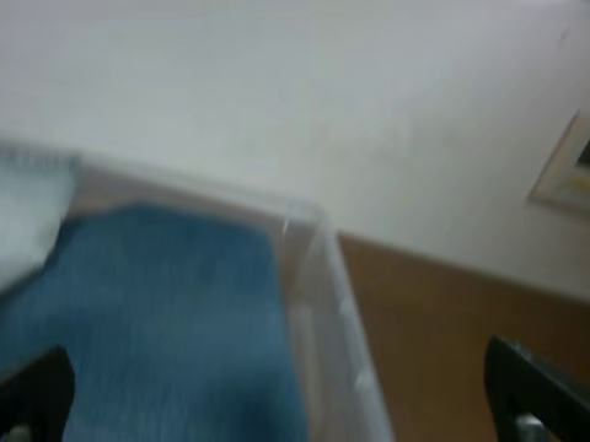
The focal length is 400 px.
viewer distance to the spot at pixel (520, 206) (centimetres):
63
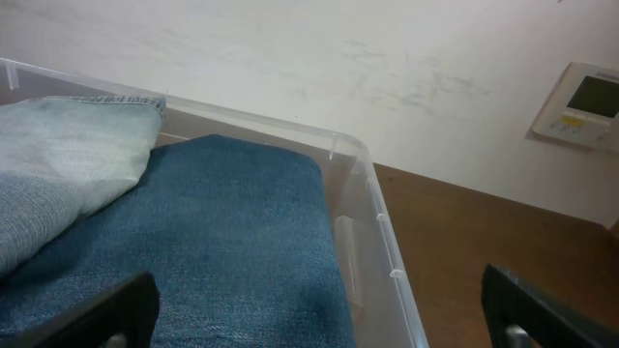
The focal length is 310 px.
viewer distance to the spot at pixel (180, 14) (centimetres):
56
